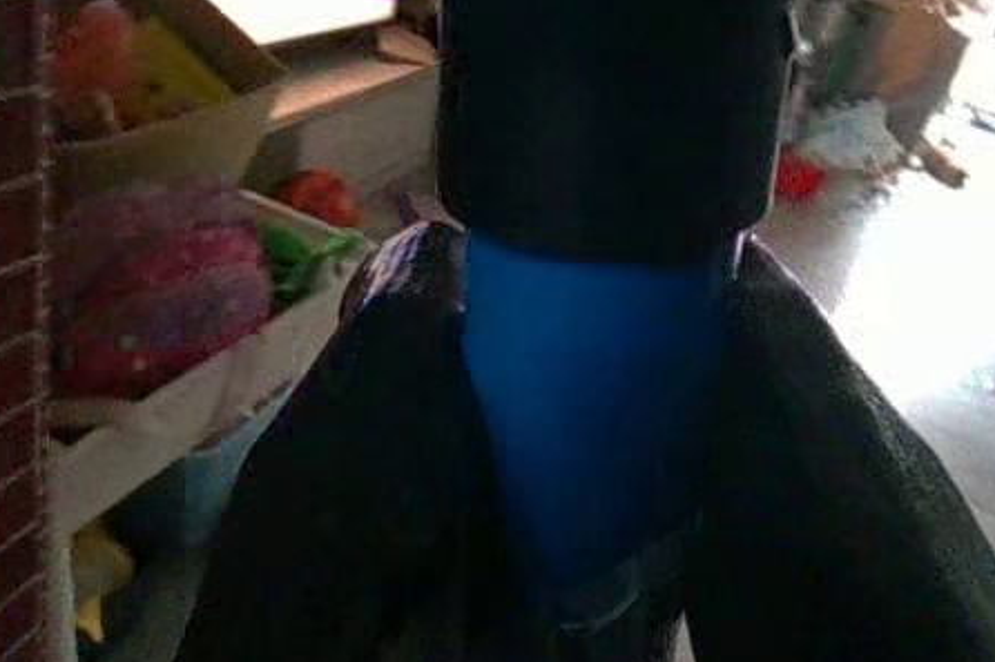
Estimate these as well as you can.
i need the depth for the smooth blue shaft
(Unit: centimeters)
The smooth blue shaft lies at roughly 6.3 centimetres from the camera.
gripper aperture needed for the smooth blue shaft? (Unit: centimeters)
Side to side, the width of the smooth blue shaft is about 1.7 centimetres.
